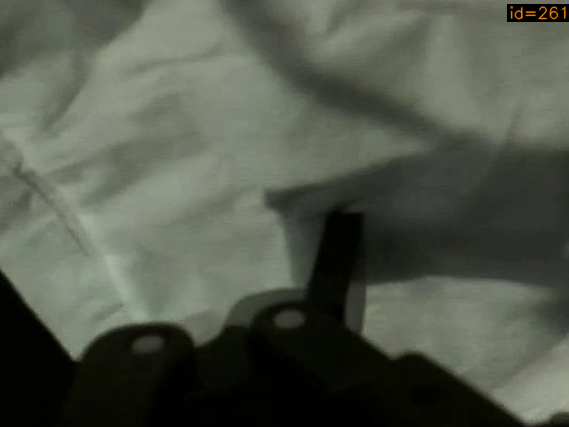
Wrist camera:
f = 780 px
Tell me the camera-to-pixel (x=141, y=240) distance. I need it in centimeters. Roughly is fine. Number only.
16
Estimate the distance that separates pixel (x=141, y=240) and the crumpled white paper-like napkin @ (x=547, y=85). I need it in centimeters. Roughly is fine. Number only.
8
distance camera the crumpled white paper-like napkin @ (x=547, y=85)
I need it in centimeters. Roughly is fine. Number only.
12
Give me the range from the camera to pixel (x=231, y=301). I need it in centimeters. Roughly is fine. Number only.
17
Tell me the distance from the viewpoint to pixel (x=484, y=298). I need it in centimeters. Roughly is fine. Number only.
17
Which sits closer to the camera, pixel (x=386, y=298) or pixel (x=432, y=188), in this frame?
pixel (x=432, y=188)
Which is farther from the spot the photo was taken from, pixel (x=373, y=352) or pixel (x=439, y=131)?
pixel (x=439, y=131)
